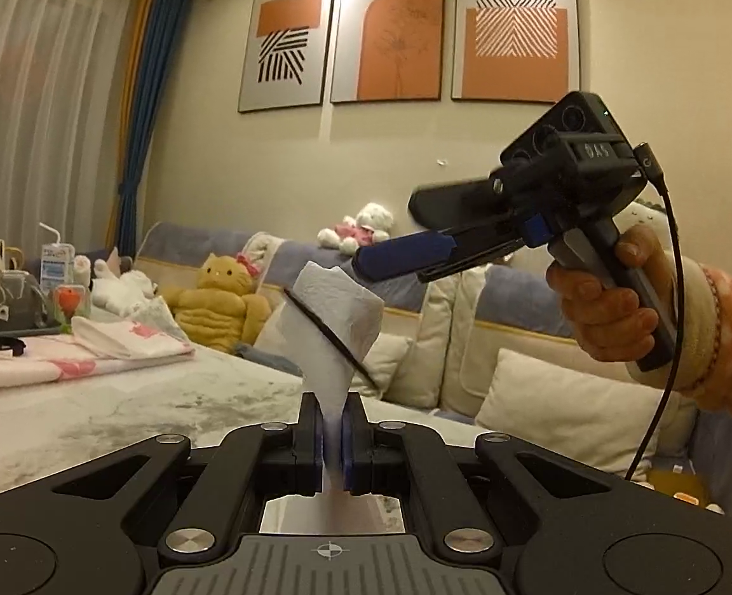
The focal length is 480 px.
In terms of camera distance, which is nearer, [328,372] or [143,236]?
[328,372]

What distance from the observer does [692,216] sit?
4.499ft

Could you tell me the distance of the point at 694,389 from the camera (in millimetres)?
287

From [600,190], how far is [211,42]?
2647 mm

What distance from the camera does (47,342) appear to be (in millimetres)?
477

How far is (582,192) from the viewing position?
0.738ft

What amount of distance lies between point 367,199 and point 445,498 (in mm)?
1907

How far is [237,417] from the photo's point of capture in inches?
16.16

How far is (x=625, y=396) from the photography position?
112.5 centimetres

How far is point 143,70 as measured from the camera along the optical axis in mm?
2203

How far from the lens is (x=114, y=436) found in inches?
12.75

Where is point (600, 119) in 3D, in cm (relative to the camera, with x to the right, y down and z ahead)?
(14.4, -10.7, 25.0)

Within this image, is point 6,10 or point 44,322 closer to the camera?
point 44,322

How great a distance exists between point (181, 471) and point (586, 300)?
0.239 m

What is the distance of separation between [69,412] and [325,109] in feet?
6.256

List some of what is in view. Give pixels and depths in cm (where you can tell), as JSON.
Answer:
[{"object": "marble table", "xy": [126, 421], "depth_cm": 35.4}, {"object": "rolled white shopping bag", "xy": [333, 323]}]

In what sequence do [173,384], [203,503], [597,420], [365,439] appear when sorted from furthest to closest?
[597,420] > [173,384] > [365,439] > [203,503]

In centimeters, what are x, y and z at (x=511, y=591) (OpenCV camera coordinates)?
(1.9, 3.7, 5.0)
